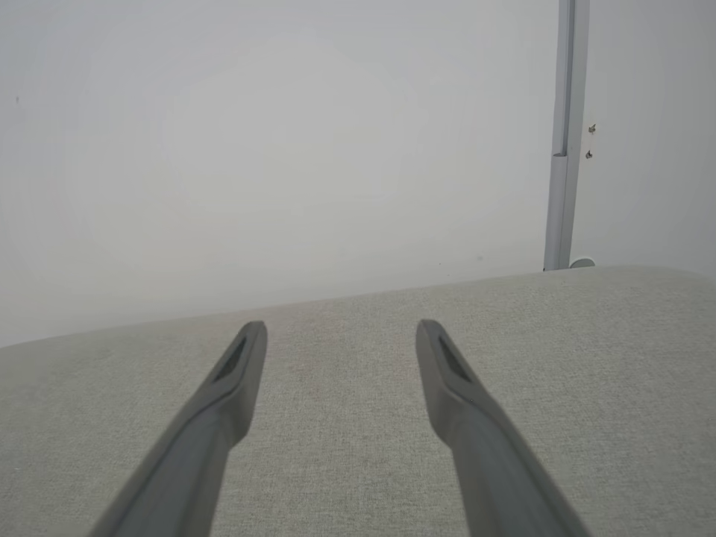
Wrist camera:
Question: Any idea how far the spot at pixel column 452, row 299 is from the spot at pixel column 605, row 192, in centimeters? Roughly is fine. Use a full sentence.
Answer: The vector from the spot at pixel column 452, row 299 to the spot at pixel column 605, row 192 has a length of 43 cm.

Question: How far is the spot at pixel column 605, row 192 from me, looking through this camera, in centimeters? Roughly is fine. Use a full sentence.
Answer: The spot at pixel column 605, row 192 appears at a camera distance of 67 cm.

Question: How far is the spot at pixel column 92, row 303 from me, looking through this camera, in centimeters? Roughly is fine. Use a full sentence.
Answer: Along the camera's viewing axis, the spot at pixel column 92, row 303 is 68 cm out.

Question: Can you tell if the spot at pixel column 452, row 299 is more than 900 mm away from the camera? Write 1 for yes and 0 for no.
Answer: 0

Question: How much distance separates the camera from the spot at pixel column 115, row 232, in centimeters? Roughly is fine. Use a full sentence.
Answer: The camera is separated from the spot at pixel column 115, row 232 by 62 cm.

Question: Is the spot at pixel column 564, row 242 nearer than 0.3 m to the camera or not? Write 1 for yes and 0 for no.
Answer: 0

